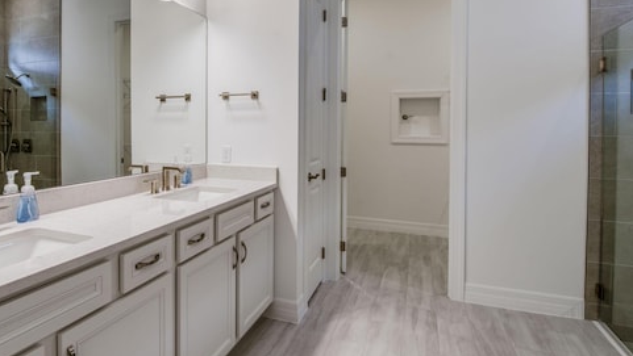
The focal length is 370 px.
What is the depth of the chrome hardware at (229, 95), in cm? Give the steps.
Edges: (219, 95), (259, 95)
Actual size ≈ 27.2 cm
Apparent size = 259 - 219 = 40 px
Distance = focal length · actual size / apparent size = 370 · 27.2 / 40 = 251.6 cm
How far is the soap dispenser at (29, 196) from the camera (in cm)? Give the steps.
Edges: (28, 171), (28, 222)
Actual size ≈ 19.2 cm
Apparent size = 222 - 171 = 51 px
Distance = focal length · actual size / apparent size = 370 · 19.2 / 51 = 139.3 cm
